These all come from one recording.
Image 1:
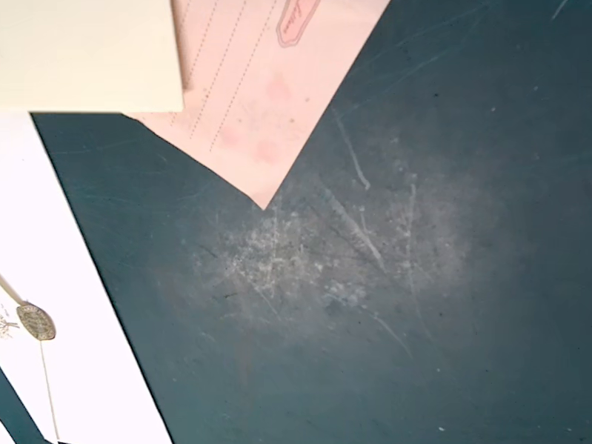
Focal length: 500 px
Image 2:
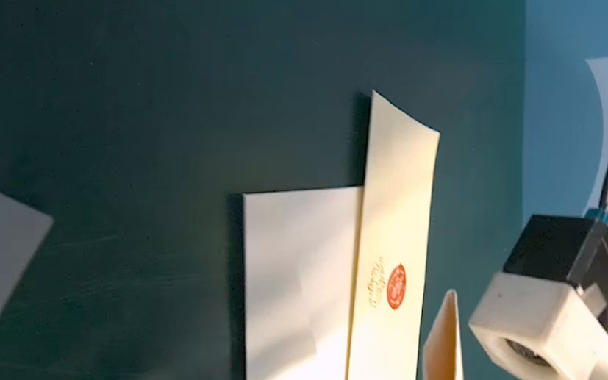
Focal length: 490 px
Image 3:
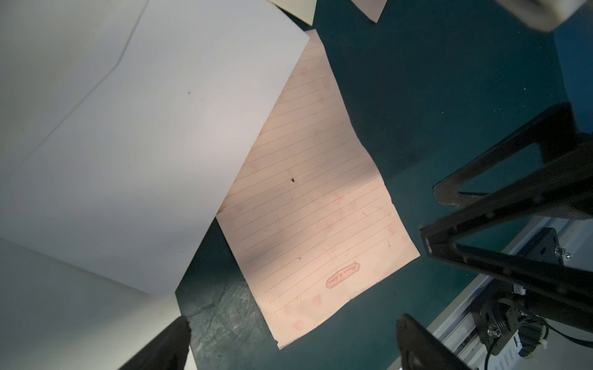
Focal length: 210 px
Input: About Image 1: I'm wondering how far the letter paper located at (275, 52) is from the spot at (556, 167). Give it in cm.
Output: 8.7
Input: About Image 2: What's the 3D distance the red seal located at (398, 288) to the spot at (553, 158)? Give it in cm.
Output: 41.0
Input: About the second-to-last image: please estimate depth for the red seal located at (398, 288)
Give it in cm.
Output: 34.3
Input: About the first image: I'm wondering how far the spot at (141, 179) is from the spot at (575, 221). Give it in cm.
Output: 14.8
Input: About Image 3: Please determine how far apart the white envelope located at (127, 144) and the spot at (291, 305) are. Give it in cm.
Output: 15.9
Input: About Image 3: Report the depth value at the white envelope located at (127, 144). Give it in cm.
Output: 13.2
